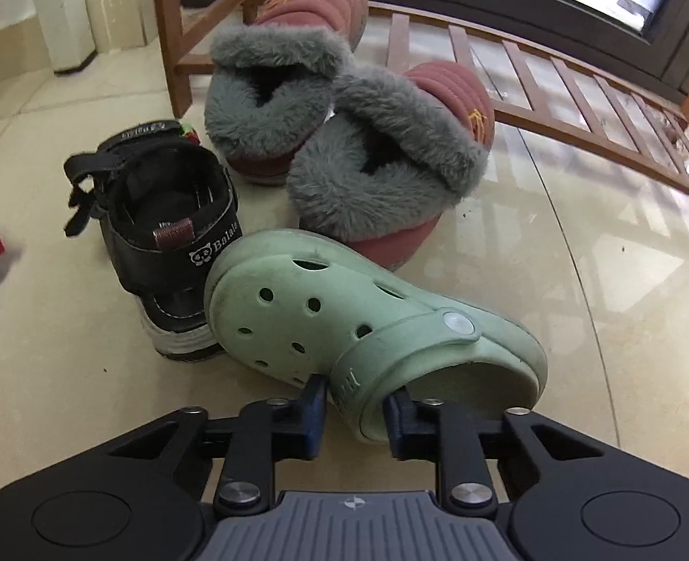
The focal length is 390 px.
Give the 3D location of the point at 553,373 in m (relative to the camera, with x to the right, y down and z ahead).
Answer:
(0.139, 0.062, 0.231)

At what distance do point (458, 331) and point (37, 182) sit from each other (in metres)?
0.370

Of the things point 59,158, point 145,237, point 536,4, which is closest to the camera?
point 145,237

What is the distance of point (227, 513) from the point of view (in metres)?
0.056

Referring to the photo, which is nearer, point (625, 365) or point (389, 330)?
point (389, 330)

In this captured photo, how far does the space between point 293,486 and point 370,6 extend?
1.603 ft

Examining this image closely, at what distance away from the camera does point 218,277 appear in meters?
0.158

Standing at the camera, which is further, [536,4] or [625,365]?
[536,4]

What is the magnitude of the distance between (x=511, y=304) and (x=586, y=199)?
0.560ft

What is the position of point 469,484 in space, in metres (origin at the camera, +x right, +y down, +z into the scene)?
(0.022, 0.037, 0.062)

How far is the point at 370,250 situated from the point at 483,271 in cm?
10.4

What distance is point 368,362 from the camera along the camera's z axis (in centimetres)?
13.3

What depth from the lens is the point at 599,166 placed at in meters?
0.366

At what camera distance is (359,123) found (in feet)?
0.615

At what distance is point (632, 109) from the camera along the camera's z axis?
16.27 inches

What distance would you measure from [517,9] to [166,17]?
52.6cm

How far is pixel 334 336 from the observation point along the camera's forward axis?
0.482 feet

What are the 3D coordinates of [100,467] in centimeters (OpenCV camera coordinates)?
(-4.8, 3.6, 6.0)

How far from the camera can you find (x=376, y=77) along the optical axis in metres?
0.171

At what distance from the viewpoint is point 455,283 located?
261mm

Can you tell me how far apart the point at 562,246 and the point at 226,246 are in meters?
0.261

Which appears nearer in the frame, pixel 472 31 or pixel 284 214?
pixel 284 214

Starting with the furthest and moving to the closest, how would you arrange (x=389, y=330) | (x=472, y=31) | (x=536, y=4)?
(x=536, y=4), (x=472, y=31), (x=389, y=330)
